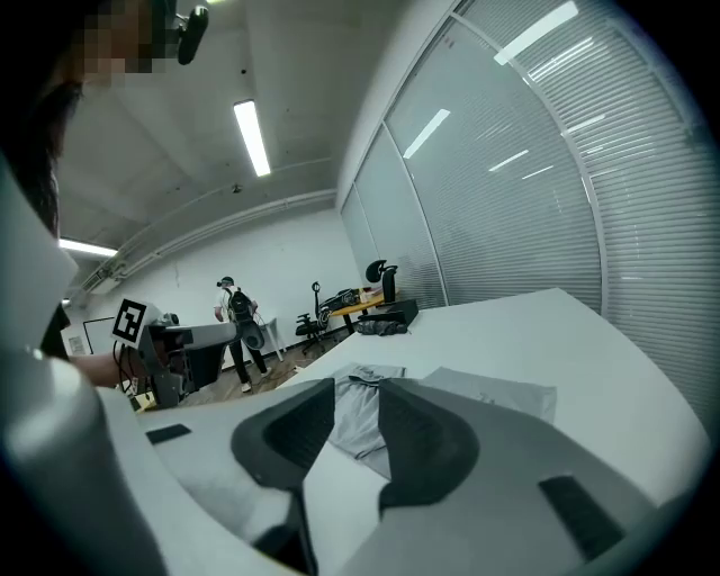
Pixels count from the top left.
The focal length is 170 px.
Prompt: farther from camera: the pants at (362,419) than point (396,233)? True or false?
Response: false

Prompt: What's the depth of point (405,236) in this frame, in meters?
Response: 1.63 meters

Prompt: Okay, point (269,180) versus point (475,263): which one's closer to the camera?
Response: point (475,263)

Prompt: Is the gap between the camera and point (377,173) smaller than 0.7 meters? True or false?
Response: false

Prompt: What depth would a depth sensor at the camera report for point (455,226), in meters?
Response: 1.05 meters

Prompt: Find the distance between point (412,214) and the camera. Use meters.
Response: 1.41 meters

